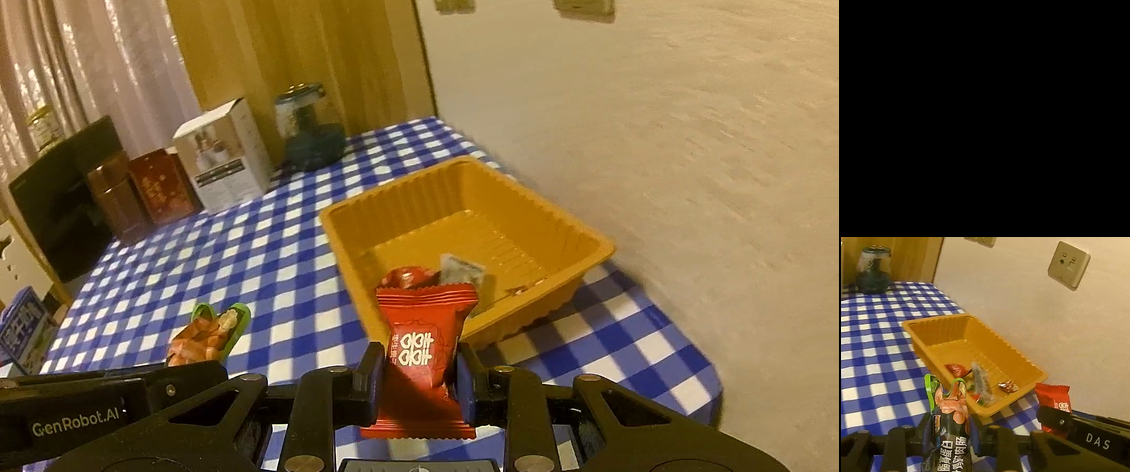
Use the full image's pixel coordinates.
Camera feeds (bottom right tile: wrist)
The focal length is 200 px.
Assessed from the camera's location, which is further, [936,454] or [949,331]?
[949,331]

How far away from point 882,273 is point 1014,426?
618mm

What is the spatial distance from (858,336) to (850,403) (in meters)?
0.203

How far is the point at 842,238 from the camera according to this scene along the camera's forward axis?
1.592 feet

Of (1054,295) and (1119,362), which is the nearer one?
(1119,362)

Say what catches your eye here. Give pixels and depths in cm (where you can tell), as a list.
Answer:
- dark sausage snack packet [949,422]: 13.3 cm
- orange plastic tray [1005,345]: 47.7 cm
- glass jar [873,271]
- wall [1079,333]: 40.4 cm

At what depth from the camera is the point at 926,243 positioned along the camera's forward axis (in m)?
0.709

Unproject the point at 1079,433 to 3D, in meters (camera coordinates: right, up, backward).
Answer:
(0.072, -0.056, -0.131)

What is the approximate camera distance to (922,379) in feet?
1.234

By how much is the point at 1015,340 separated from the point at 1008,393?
16.9cm

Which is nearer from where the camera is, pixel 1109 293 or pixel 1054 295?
pixel 1109 293

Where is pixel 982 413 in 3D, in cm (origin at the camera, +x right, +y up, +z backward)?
(-0.3, -8.3, -27.9)

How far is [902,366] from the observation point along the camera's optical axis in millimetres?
385

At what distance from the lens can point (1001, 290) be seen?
56.0cm

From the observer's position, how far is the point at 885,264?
57.5 cm

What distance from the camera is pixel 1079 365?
0.411 metres

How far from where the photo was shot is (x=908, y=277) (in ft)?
2.490

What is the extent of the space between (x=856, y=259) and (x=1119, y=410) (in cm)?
89.9
